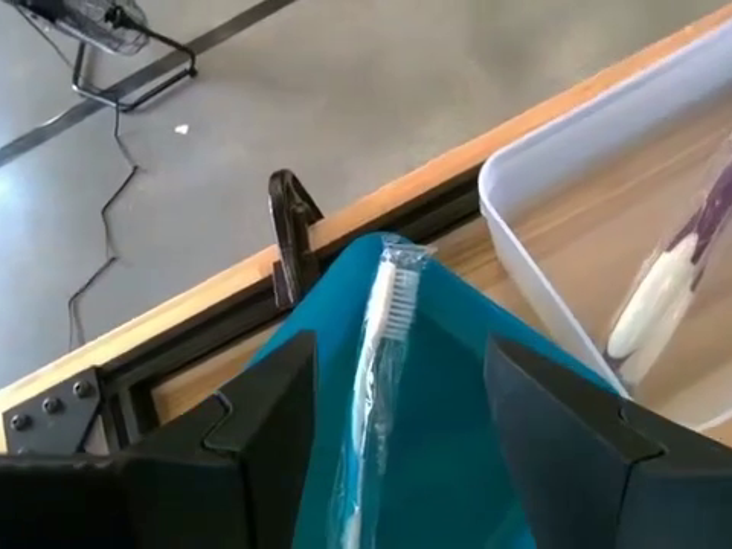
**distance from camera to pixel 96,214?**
Close to 145.0 centimetres.

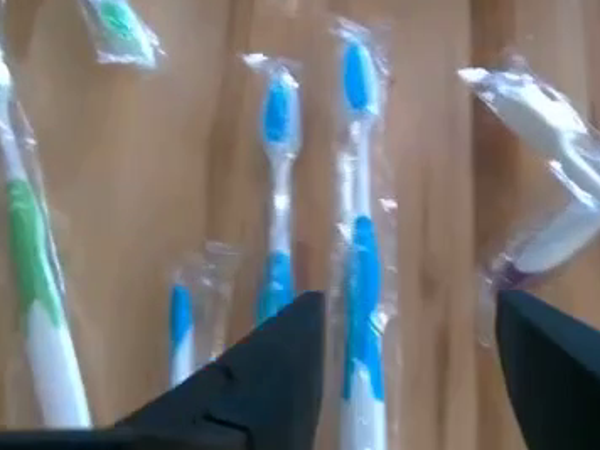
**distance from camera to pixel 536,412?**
Close to 8.3 centimetres.

